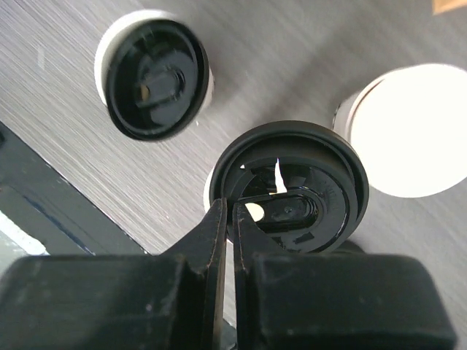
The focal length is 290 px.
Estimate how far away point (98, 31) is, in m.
0.320
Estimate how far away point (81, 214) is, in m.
0.375
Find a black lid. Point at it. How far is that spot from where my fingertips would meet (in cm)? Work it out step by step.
Where the fingertips would meet: pixel (229, 209), depth ≈ 14.9 cm
Black lid: pixel (157, 76), depth ≈ 22.0 cm
Ahead = object depth - fingertip depth = 22.0 - 14.9 = 7.1 cm
Right of the fingertips ≈ -5.6 cm
Down from the fingertips ≈ -9.4 cm
Total distance = √(ahead² + right² + down²) = √(7.1² + (-5.6)² + (-9.4)²) = 13.0 cm
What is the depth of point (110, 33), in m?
0.214
